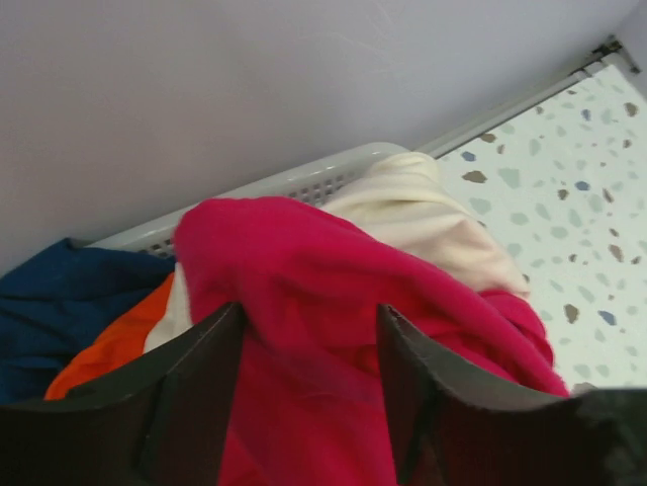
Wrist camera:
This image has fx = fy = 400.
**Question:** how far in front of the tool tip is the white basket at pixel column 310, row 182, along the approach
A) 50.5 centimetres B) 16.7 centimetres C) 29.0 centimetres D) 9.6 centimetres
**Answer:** B)

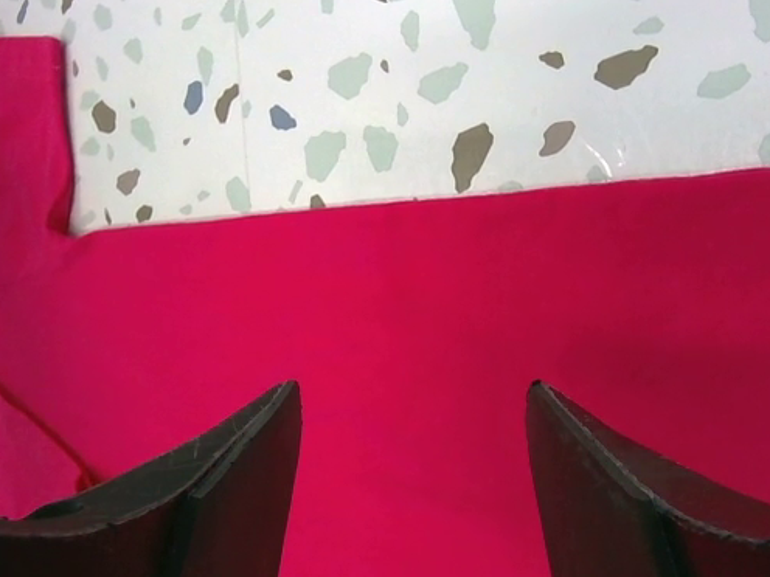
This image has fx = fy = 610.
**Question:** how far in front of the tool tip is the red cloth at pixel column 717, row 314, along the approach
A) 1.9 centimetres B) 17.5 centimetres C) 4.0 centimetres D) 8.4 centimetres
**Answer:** C)

